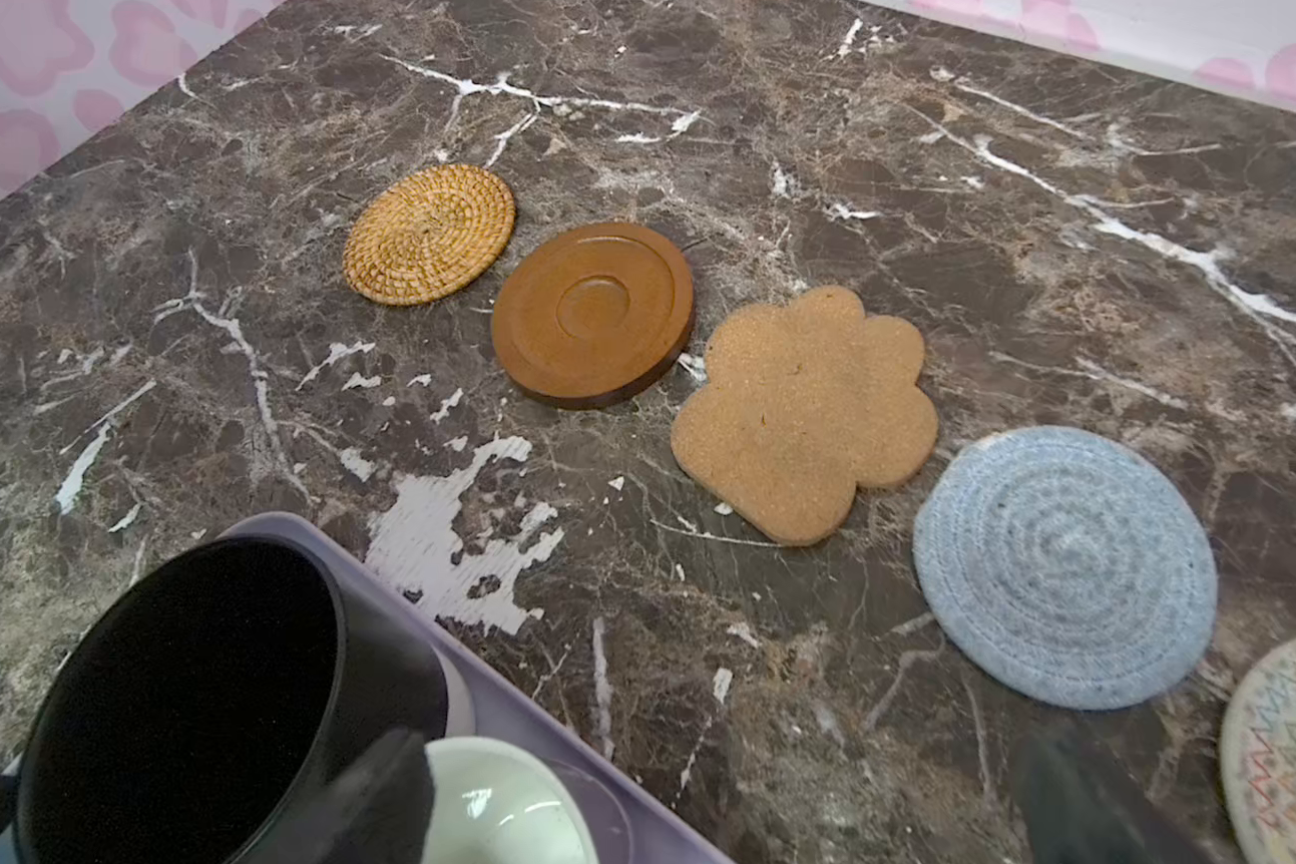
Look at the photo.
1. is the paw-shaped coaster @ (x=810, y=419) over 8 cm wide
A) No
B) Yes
B
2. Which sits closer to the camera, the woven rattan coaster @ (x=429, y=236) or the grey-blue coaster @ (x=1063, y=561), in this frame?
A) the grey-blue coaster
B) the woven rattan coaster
A
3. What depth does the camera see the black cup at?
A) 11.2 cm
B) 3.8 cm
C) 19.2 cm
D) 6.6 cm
C
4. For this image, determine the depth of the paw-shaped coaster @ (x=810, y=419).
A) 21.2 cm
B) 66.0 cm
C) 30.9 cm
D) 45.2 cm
C
